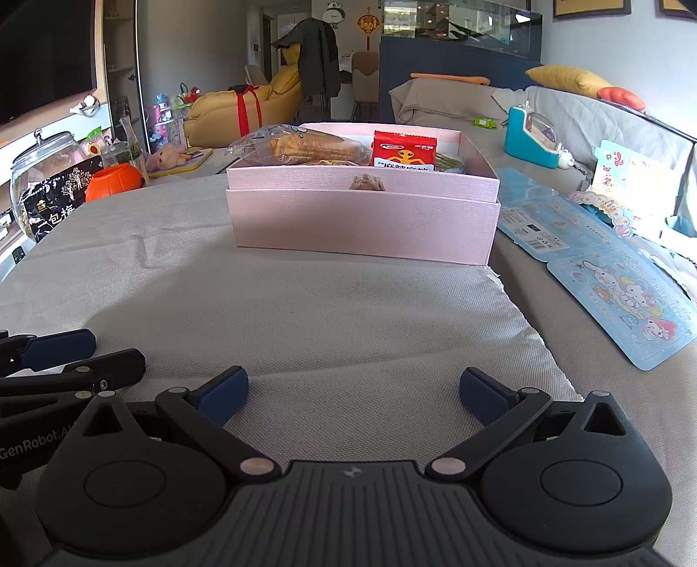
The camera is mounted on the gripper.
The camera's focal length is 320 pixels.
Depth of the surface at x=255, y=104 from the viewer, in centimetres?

The camera is 150 centimetres from the surface at x=255, y=104.

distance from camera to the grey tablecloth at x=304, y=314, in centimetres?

I'd say 19 centimetres.

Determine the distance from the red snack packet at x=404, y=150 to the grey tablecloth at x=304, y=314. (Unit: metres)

approx 0.19 metres

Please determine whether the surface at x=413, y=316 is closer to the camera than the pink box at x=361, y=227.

Yes.

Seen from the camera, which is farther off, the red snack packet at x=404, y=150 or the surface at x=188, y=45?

The surface at x=188, y=45 lies farther out.

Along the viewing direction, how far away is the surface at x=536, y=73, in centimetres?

Around 108 centimetres.

